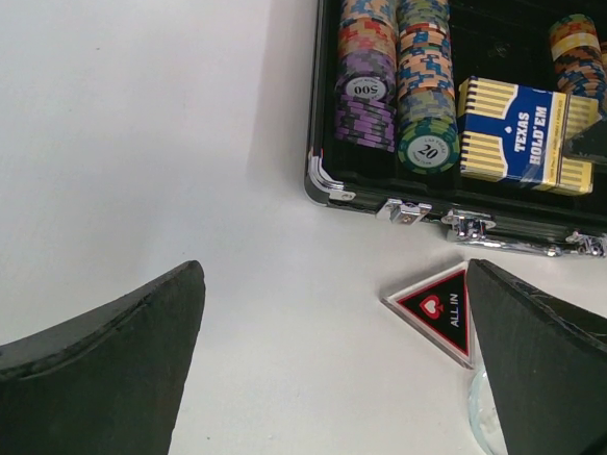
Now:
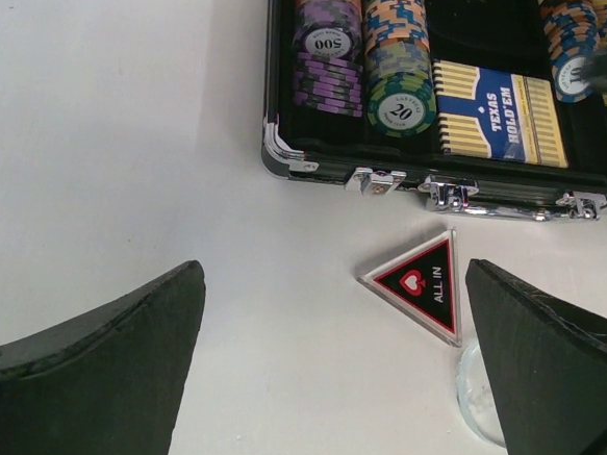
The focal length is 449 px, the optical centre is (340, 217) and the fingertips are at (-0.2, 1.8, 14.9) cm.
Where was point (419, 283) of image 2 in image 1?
[437, 307]
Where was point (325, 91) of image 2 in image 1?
[364, 127]
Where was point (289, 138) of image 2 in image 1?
[331, 170]
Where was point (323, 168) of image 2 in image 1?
[358, 197]
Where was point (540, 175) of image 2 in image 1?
[552, 213]
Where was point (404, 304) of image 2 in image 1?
[423, 326]
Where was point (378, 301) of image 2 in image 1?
[399, 321]
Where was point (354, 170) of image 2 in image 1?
[386, 200]
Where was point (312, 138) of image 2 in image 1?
[351, 171]
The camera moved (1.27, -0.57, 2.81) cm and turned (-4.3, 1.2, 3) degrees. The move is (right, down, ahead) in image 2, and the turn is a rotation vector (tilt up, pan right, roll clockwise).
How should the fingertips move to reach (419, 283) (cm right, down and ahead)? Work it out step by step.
In image 1: (437, 307)
Lens distortion: small
With the camera's turn undone = (437, 307) rotated by (4.3, -1.2, -3) degrees = (430, 267)
Shift in y = 267 - 283 = -16 px
Pixels from centre = 267 - 217 = 50 px
Depth = (focal length * move down - pixels from centre * move ahead) / shift = (449 * (-0.57) - 50 * 2.81) / (-16) = (-255.93 - 140.5) / (-16) = -396.43 / (-16) = 24.8 cm
Right of the camera = (x - centre x) * depth / focal length = (419 - 340) * 24.8 / 449 = 4.4 cm
Down from the camera = (y - centre y) * depth / focal length = (283 - 217) * 24.8 / 449 = 3.6 cm
Offset = (right, down, depth) - fingertips = (4.4, 3.6, 24.8) - (-0.2, 1.8, 14.9) = (4.6, 1.8, 9.9) cm
Between the fingers? no
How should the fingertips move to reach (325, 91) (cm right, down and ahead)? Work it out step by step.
In image 1: (364, 127)
Lens distortion: small
With the camera's turn undone = (364, 127) rotated by (4.3, -1.2, -3) degrees = (349, 91)
Shift in x = 349 - 325 = 24 px
Pixels from centre = 349 - 340 = 9 px
Depth = (focal length * move right - pixels from centre * move ahead) / shift = (449 * 1.27 - 9 * 2.81) / 24 = (570.23 - 25.29) / 24 = 544.94 / 24 = 22.7 cm
Right of the camera = (x - centre x) * depth / focal length = (325 - 340) * 22.7 / 449 = -0.8 cm
Down from the camera = (y - centre y) * depth / focal length = (91 - 217) * 22.7 / 449 = -6.4 cm
Offset = (right, down, depth) - fingertips = (-0.8, -6.4, 22.7) - (-0.2, 1.8, 14.9) = (-0.6, -8.2, 7.8) cm
Between the fingers? no
